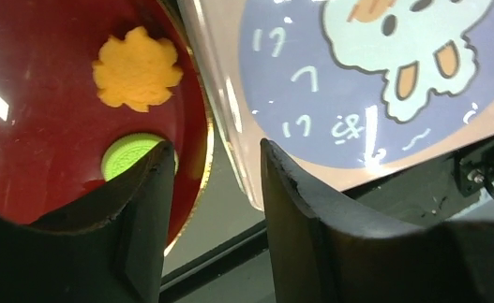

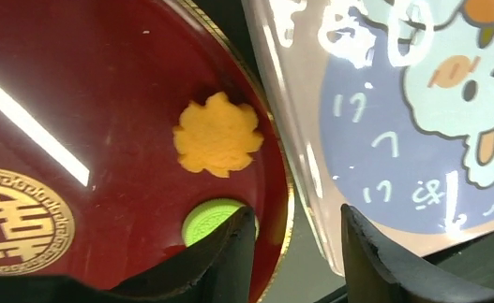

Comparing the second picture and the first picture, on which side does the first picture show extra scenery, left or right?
right
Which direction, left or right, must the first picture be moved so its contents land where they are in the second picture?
right
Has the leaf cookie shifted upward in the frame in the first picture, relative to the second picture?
yes
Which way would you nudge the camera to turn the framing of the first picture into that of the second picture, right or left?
left
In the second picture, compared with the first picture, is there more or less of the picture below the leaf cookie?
less
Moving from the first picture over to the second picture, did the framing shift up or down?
up
